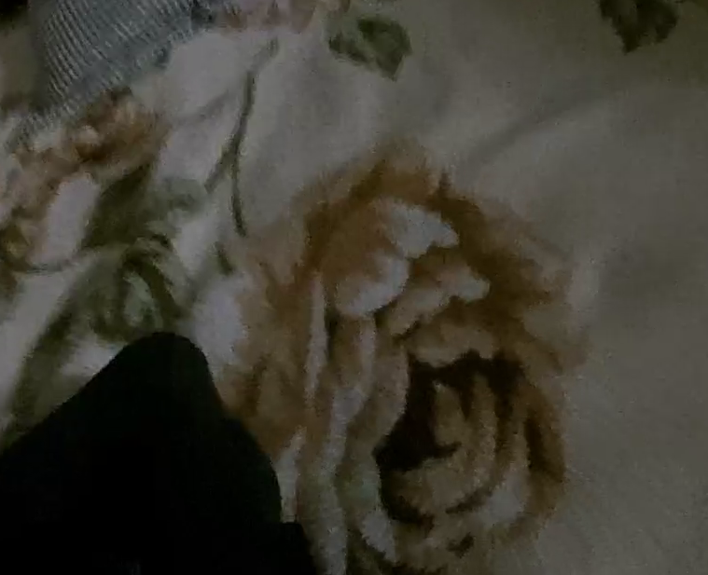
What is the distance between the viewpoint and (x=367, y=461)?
0.494 feet

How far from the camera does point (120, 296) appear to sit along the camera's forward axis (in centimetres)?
20.4

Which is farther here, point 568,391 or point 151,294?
point 151,294

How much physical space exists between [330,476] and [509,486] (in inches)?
1.92

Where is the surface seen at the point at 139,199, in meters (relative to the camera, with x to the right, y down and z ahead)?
(-0.093, -0.041, 0.242)

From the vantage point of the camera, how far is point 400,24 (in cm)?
28.9

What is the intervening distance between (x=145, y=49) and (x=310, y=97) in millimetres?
139

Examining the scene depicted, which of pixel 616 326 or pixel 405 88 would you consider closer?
pixel 616 326

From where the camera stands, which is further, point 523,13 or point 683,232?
point 523,13

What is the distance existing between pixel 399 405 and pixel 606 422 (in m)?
0.06

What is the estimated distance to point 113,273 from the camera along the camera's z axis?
0.702ft

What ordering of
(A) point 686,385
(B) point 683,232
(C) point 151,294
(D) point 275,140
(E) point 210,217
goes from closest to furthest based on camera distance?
(A) point 686,385
(B) point 683,232
(C) point 151,294
(E) point 210,217
(D) point 275,140

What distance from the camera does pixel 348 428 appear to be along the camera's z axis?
0.516ft

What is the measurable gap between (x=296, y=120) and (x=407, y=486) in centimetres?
17.0

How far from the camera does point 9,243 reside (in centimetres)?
25.5

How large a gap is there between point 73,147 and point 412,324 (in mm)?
227

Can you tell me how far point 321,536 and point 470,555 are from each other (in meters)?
0.04

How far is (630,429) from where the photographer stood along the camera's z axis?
0.14 metres

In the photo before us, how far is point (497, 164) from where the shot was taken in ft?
0.67

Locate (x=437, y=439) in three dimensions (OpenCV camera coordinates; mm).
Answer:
(23, 39, 150)

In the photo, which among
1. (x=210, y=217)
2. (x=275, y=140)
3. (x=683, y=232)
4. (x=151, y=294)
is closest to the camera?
(x=683, y=232)

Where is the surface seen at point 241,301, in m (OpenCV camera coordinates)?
(-0.037, 0.005, 0.189)

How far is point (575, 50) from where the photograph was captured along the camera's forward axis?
0.778ft
